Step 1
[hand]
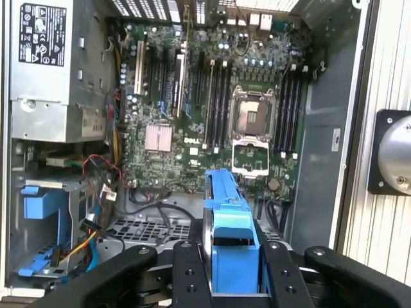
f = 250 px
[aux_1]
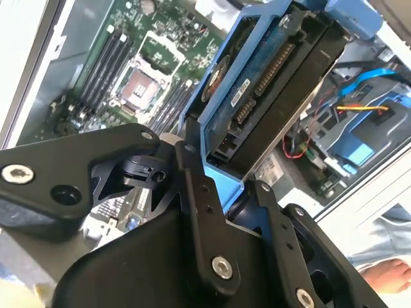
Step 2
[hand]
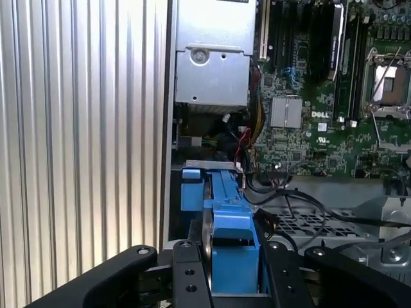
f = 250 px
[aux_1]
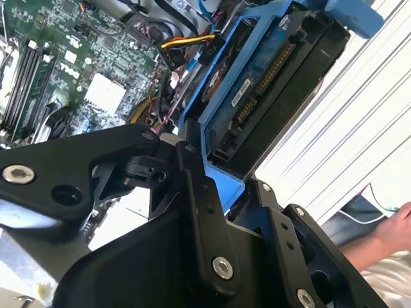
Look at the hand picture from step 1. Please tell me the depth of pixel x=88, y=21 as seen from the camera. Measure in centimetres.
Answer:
The depth is 31.8cm.
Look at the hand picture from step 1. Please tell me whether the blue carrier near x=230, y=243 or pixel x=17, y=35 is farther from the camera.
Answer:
That's pixel x=17, y=35.
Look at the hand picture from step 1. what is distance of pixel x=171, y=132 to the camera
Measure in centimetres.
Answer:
Estimated at 42.8cm.
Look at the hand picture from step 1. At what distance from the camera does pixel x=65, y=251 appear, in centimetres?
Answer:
I'd estimate 30.4cm.
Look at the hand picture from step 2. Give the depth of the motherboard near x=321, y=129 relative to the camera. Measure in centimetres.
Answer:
About 37.6cm.
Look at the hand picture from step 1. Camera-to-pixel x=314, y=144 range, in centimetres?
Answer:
It's roughly 39.9cm from the lens.
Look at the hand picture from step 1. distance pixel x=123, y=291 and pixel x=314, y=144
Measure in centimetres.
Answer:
The distance is about 37.1cm.
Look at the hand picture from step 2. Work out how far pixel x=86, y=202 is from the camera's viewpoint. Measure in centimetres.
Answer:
I'd say 39.5cm.
